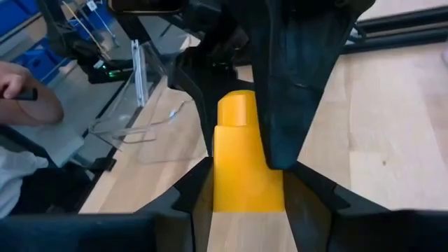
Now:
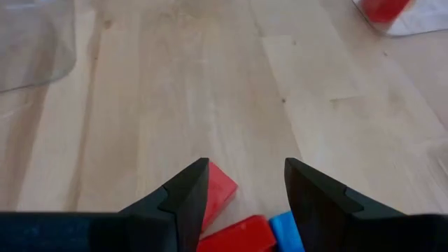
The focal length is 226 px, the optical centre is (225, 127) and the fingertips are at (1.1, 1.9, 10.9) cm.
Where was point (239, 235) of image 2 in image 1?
out of view
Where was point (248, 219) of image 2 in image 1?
out of view
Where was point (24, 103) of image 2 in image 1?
[176, 170]
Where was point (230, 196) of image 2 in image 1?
out of view
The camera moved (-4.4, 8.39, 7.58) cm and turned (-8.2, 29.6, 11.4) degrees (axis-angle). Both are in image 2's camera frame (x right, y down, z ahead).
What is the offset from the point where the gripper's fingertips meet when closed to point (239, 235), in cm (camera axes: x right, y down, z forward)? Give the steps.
Match in image 1: out of view, so can't triangulate
Depth by eye ≈ 13.9 cm
Right of the camera = (x − centre x) × depth ÷ focal length = (239 − 225) × 13.9 ÷ 226 = 0.9 cm
Down from the camera = (y − centre y) × depth ÷ focal length = (235 − 127) × 13.9 ÷ 226 = 6.6 cm
From the fingertips = (right, down, depth) − fingertips = (0.9, 6.6, 13.9) − (1.1, 1.9, 10.9) = (-0.2, 4.7, 3.0) cm
Between the fingers? no
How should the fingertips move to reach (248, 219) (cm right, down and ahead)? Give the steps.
Match in image 1: out of view, so can't triangulate
Depth by eye ≈ 14.4 cm
Right of the camera = (x − centre x) × depth ÷ focal length = (248 − 225) × 14.4 ÷ 226 = 1.5 cm
Down from the camera = (y − centre y) × depth ÷ focal length = (219 − 127) × 14.4 ÷ 226 = 5.9 cm
From the fingertips = (right, down, depth) − fingertips = (1.5, 5.9, 14.4) − (1.1, 1.9, 10.9) = (0.4, 4.0, 3.5) cm
Between the fingers? no
